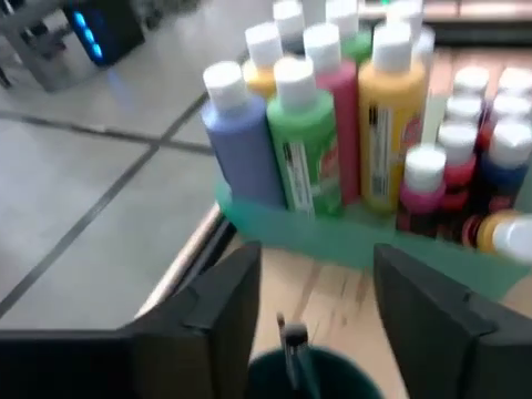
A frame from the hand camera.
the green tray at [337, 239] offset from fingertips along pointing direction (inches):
6.5
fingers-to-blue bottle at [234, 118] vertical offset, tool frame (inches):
1.0 up
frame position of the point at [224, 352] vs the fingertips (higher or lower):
lower
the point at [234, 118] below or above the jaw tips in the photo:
above
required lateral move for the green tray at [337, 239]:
right
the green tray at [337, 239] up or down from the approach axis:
down
